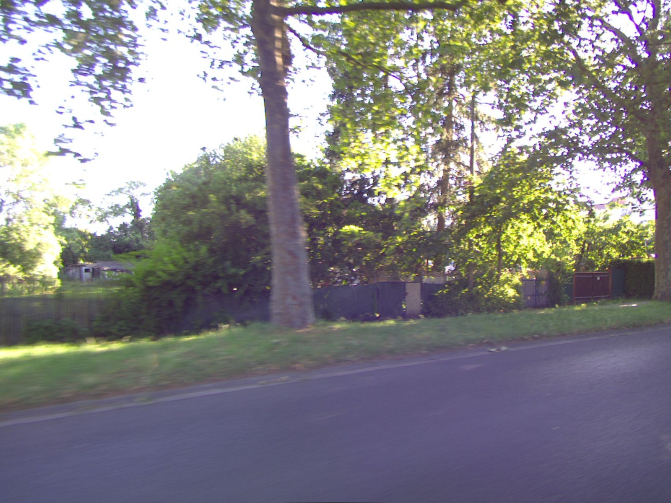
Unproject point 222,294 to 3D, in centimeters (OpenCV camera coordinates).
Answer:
(-349, 127, 1281)

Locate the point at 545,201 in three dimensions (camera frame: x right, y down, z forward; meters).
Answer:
(7.86, -1.79, 15.44)

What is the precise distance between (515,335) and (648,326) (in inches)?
187

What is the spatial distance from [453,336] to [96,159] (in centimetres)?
775

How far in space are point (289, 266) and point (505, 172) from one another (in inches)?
428

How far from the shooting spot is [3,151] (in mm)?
33024

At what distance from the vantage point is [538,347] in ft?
23.2

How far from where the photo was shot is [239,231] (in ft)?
42.8

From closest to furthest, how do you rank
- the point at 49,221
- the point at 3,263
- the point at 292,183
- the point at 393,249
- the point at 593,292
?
the point at 292,183 < the point at 393,249 < the point at 593,292 < the point at 3,263 < the point at 49,221

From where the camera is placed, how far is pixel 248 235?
13.4m

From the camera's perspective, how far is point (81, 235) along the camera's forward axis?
165 ft

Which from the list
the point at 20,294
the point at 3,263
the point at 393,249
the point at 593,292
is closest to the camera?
the point at 20,294

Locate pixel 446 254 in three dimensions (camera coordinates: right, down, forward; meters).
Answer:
(4.16, 0.11, 15.42)

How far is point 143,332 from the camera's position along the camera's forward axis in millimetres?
11658

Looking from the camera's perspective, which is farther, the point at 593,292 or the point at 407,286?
the point at 593,292

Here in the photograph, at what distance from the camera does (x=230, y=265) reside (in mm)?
13304

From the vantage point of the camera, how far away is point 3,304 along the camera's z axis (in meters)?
10.6

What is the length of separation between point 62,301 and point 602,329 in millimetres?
13339

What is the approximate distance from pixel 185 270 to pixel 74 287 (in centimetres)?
292

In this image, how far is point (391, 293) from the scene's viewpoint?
16.7 m

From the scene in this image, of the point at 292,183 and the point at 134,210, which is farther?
the point at 134,210

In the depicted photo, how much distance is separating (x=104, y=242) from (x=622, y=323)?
173ft

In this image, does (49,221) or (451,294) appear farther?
(49,221)
